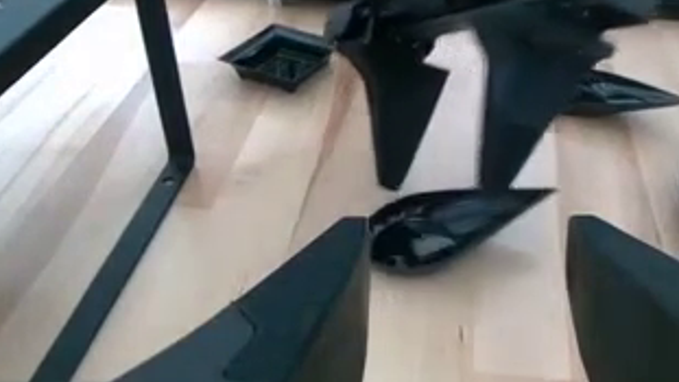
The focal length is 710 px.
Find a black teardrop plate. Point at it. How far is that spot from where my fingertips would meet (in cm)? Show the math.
Where the fingertips would meet: pixel (475, 254), depth ~ 11.0 cm
Black teardrop plate: pixel (431, 225), depth ~ 33.4 cm
Ahead = object depth - fingertip depth = 33.4 - 11.0 = 22.4 cm
Right of the fingertips ~ 0.0 cm
Down from the fingertips ~ 2.6 cm
Straight-line distance = sqrt(ahead**2 + right**2 + down**2) = sqrt(22.4**2 + 0.0**2 + 2.6**2) = 22.6 cm
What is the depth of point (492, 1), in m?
0.298
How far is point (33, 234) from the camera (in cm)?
35.2
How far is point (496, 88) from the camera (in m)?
0.282
